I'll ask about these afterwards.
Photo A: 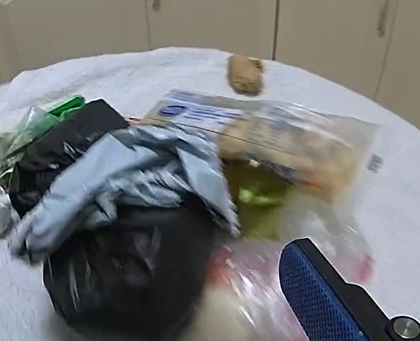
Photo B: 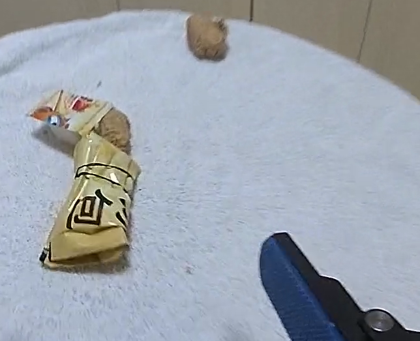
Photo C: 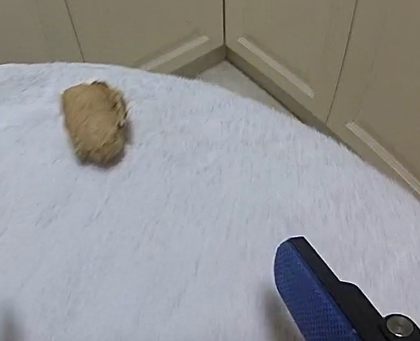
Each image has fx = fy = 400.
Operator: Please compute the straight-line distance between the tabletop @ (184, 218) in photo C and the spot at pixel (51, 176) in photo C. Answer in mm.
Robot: ~66 millimeters
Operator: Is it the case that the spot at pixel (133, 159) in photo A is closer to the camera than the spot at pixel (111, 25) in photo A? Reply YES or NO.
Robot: YES
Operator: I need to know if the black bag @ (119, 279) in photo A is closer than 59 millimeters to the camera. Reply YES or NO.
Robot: NO
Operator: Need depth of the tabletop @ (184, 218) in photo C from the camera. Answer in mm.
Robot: ~167 millimeters
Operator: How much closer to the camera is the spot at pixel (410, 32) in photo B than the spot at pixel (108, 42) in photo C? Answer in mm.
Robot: 124 millimeters
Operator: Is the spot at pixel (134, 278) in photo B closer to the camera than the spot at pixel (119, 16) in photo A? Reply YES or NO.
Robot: YES
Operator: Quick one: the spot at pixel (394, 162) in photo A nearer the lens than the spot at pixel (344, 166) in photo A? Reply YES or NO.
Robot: NO
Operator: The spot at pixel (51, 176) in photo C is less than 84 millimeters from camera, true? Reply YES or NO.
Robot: NO
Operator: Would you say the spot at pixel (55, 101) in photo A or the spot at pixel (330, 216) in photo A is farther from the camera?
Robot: the spot at pixel (55, 101) in photo A
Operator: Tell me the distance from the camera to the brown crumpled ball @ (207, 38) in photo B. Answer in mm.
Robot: ~290 millimeters
